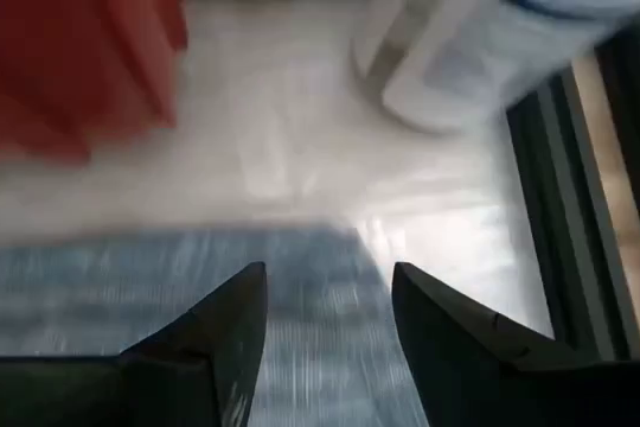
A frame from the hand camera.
Prompt: i need the depth for the white bottle
Answer in cm.
Response: 10.7 centimetres

Prompt: how far is the white bottle off the gripper centerline, left or right in cm?
Response: 4.5 centimetres right

